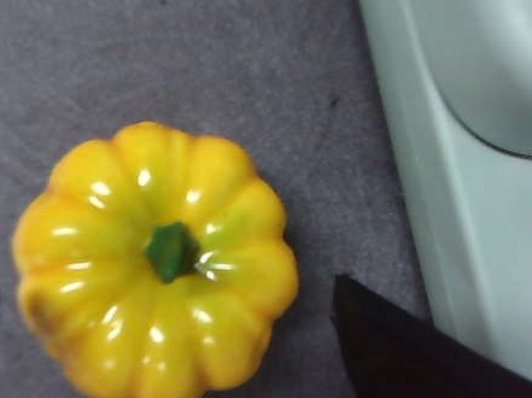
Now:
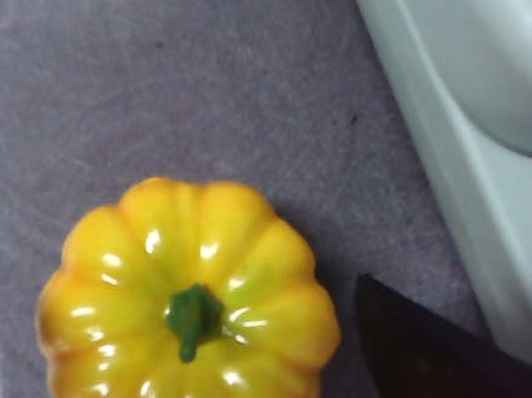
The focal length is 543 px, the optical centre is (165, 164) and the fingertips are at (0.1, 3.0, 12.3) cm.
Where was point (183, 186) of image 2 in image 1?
[178, 133]
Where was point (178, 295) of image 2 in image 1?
[160, 229]
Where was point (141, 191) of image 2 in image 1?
[137, 130]
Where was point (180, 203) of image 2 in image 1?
[173, 147]
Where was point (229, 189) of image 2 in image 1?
[220, 144]
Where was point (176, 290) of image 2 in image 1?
[159, 224]
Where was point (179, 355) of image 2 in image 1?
[157, 279]
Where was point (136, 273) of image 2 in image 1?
[124, 203]
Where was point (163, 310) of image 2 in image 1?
[144, 240]
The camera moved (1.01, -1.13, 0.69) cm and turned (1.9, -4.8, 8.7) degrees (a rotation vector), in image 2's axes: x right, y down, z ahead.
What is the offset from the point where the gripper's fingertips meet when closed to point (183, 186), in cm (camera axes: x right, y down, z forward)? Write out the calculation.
Same point in image 1: (178, 133)
Lens distortion: small
Without the rotation = (178, 133) rotated by (-1.9, 4.8, -8.7) degrees = (220, 146)
Disparity in y = 146 - 186 = -40 px
Pixels from centre = 146 - 164 = -18 px
Depth = (focal length * move down - pixels from centre * move ahead) / disparity = (543 * (-1.13) - (-18) * 0.69) / (-40) = (-613.59 - (-12.42)) / (-40) = -601.17 / (-40) = 15.0 cm
Right of the camera = (x - centre x) * depth / focal length = (183 - 165) * 15.0 / 543 = 0.5 cm
Down from the camera = (y - centre y) * depth / focal length = (186 - 164) * 15.0 / 543 = 0.6 cm
From the fingertips = (right, down, depth) - fingertips = (0.5, 0.6, 15.0) - (0.1, 3.0, 12.3) = (0.4, -2.4, 2.7) cm
Would closing now pinch that exact spot? no
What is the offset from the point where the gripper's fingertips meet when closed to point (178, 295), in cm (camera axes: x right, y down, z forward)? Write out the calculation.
Same point in image 1: (160, 229)
Lens distortion: small
Without the rotation = (160, 229) rotated by (-1.9, 4.8, -8.7) degrees = (217, 244)
Disparity in y = 244 - 295 = -51 px
Pixels from centre = 244 - 164 = 80 px
Depth = (focal length * move down - pixels from centre * move ahead) / disparity = (543 * (-1.13) - 80 * 0.69) / (-51) = (-613.59 - 55.2) / (-51) = -668.79 / (-51) = 13.1 cm
Right of the camera = (x - centre x) * depth / focal length = (178 - 165) * 13.1 / 543 = 0.3 cm
Down from the camera = (y - centre y) * depth / focal length = (295 - 164) * 13.1 / 543 = 3.2 cm
From the fingertips = (right, down, depth) - fingertips = (0.3, 3.2, 13.1) - (0.1, 3.0, 12.3) = (0.2, 0.2, 0.8) cm
Would closing now pinch that exact spot? maybe
